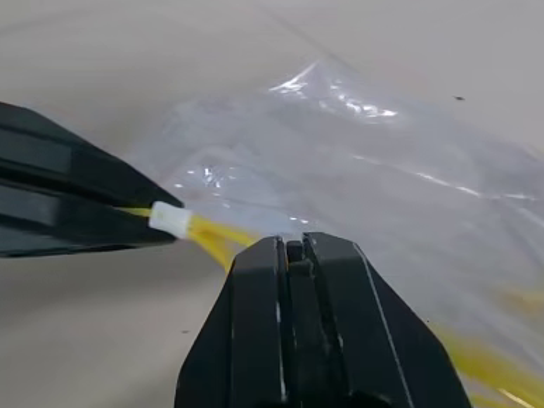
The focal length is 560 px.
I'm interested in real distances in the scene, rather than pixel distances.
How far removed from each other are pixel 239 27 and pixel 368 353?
27.1 centimetres

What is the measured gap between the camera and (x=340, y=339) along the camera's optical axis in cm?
6.5

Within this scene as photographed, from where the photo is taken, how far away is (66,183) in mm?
138

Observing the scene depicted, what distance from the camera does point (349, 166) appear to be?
228 mm

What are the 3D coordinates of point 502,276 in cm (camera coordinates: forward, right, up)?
(19.7, 8.1, -2.6)

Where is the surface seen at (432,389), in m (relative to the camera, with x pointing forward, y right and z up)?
(0.062, 0.018, -0.021)

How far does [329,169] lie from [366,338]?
16.3 cm

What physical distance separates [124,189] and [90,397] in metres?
0.065

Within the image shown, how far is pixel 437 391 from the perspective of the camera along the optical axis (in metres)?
0.062

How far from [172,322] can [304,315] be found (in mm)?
109

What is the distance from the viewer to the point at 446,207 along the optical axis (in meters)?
0.219

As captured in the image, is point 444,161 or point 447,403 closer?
point 447,403

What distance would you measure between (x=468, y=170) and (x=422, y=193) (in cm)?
2.7

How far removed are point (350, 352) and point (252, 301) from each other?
0.048 ft

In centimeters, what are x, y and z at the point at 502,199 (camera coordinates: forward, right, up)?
(22.4, 9.2, 0.2)

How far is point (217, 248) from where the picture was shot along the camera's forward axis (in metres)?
0.141

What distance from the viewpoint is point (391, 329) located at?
2.66 inches

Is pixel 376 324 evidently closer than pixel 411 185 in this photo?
Yes

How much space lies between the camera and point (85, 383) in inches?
6.31

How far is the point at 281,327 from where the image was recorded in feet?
0.223

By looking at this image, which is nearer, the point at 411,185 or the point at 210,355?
the point at 210,355
